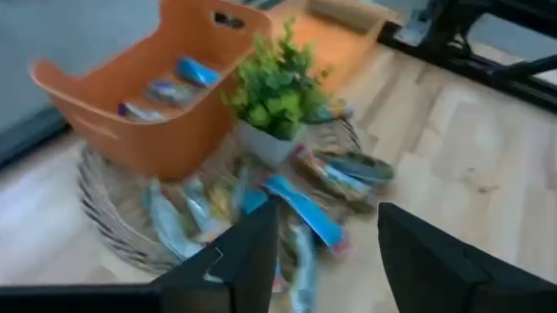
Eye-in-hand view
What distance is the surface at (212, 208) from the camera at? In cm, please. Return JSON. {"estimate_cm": 35.4}
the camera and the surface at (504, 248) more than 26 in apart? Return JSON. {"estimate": false}
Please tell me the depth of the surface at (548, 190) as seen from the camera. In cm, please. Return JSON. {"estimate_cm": 46.0}
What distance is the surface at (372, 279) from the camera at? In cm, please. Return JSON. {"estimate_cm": 35.7}
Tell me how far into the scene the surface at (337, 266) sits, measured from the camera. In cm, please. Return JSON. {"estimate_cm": 36.5}
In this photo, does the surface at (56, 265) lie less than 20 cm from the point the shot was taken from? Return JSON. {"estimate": false}
